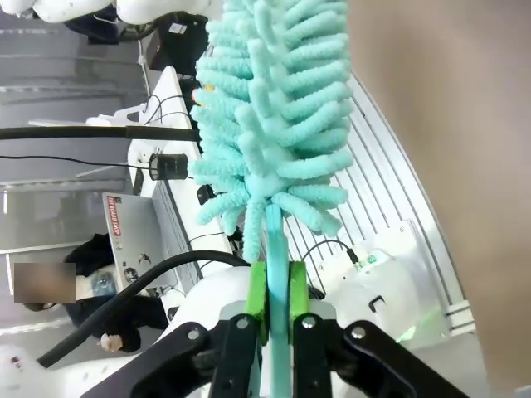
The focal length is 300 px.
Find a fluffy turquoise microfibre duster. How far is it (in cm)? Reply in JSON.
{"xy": [274, 123], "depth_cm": 11.2}
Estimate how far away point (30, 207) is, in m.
2.30
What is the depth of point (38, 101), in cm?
273.3
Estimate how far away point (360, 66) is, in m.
0.39
